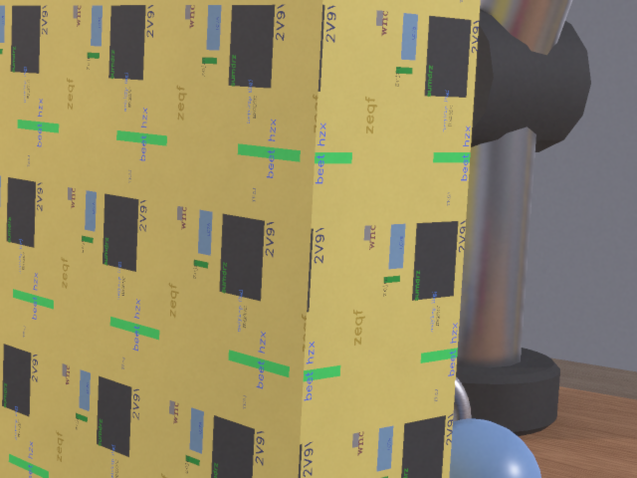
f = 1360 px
1. how far behind pixel (366, 161), depth-wise, is pixel (494, 122)? Round it.
approximately 16in
2. Tell me if pixel (129, 211) is nearer to the camera than 8in.
no
3. Could you check if pixel (349, 313) is closer to the camera than 17in?
yes
4. quick q: pixel (146, 291) farther from cam than pixel (462, 402)?
no
5. How far is pixel (129, 211) located from pixel (494, 122)? Round it.
approximately 15in
6. i need the depth for pixel (48, 436)
Round it.
approximately 16in
7. How far do you reckon pixel (48, 436) is from pixel (366, 161)? Round it.
approximately 6in
